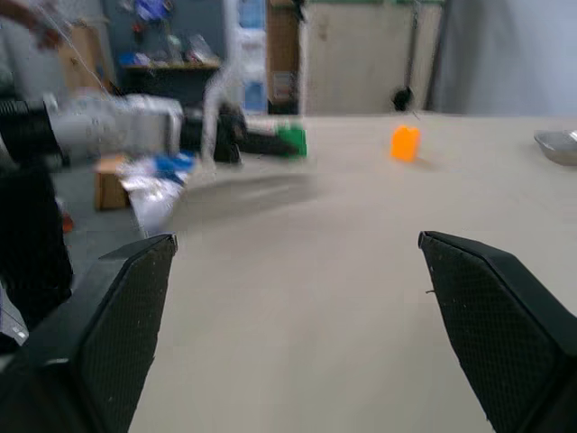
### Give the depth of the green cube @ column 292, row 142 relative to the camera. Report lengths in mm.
437 millimetres

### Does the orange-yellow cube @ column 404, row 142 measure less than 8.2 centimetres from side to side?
yes

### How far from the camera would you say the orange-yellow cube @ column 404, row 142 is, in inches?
20.8 inches

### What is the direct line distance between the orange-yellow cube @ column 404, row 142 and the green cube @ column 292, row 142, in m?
0.192 metres

